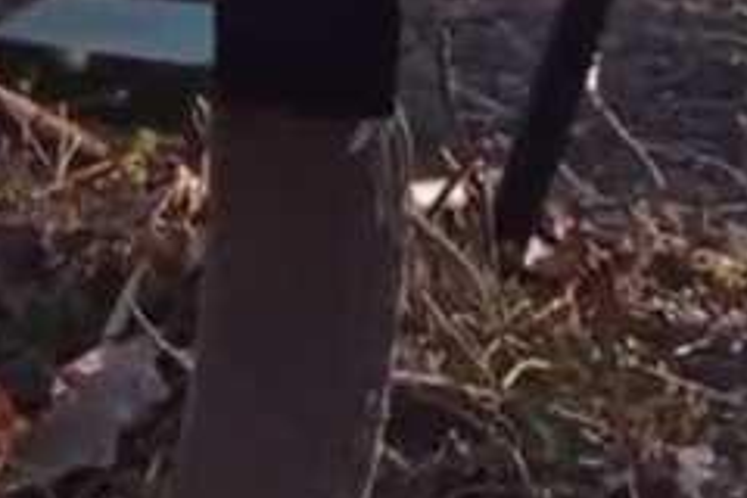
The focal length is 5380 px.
What's the depth of the fallen leaf located at column 91, row 409 in this frame? A rough figure will do. Tell me briefly. -> Roughly 7 feet.
